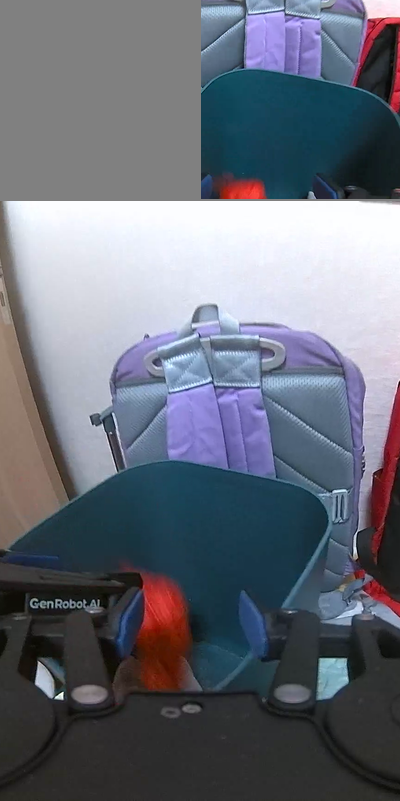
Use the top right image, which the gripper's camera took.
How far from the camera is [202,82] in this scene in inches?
12.71

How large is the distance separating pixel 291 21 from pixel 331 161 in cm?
21.7

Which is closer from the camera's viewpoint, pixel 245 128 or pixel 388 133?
pixel 388 133

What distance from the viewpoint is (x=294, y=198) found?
0.386m

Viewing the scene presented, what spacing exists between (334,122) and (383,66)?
28.2cm

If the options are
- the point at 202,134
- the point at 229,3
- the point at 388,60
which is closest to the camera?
the point at 202,134

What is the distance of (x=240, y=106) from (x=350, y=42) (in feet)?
0.660

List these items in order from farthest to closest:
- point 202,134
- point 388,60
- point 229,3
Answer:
point 388,60, point 229,3, point 202,134

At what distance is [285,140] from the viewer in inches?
12.84

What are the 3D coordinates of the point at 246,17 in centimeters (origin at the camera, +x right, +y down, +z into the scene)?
(-6.6, -10.8, 26.3)

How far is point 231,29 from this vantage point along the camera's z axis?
28.1 cm

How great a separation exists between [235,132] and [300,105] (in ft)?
0.324

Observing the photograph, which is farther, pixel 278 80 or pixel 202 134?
pixel 278 80

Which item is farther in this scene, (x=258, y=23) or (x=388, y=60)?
(x=388, y=60)

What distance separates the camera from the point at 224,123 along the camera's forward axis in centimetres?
27.3

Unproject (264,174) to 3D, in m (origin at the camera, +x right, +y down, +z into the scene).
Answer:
(-0.060, 0.129, 0.357)

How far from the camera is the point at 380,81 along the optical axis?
0.515m

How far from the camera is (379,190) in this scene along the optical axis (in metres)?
0.225

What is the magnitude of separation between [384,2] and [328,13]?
0.296 meters

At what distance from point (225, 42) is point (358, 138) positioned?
0.755 feet

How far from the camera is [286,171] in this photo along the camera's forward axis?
14.02 inches

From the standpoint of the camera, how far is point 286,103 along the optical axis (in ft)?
0.968

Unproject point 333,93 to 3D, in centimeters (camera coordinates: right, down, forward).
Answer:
(4.3, -0.8, 28.6)
